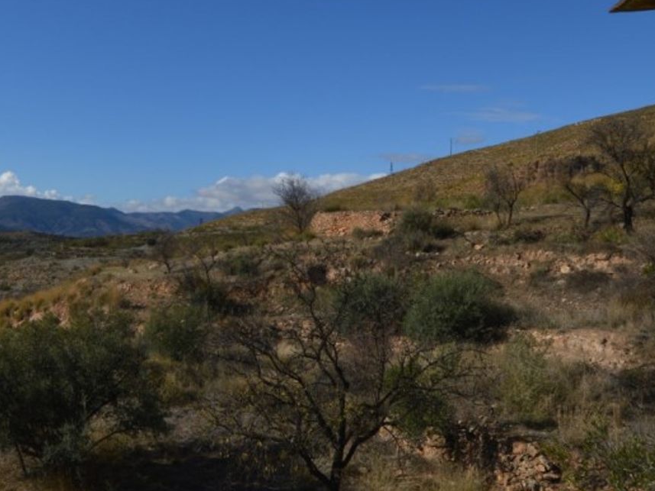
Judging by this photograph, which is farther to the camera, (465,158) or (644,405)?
(465,158)

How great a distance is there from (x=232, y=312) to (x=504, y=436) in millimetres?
10306

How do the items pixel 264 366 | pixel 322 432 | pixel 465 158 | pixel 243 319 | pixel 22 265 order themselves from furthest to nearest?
pixel 465 158
pixel 22 265
pixel 243 319
pixel 264 366
pixel 322 432

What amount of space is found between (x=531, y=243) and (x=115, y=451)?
12419 millimetres

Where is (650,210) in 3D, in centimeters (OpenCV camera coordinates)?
(873, -105, 2090)

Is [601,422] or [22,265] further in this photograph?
[22,265]

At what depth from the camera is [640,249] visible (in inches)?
581

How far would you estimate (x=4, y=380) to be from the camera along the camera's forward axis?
389 inches

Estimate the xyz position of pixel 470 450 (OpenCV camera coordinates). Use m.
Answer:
(1.80, 2.70, 9.80)

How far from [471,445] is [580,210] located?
635 inches

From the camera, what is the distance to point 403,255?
19555 millimetres

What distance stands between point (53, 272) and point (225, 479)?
2296 cm

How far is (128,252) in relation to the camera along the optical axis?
33.5m

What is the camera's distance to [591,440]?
6685mm

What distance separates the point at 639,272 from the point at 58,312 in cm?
1599

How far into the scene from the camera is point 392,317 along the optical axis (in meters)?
13.6

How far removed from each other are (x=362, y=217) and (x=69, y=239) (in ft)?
135

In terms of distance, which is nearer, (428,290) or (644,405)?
(644,405)

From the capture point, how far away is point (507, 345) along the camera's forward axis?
1207 cm

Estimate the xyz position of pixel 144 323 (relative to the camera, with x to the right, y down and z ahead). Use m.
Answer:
(-4.92, 2.08, 17.82)

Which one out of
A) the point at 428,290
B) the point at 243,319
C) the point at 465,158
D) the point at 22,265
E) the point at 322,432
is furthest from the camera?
the point at 465,158

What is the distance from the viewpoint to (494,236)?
68.1 feet

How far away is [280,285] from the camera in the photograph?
760 inches
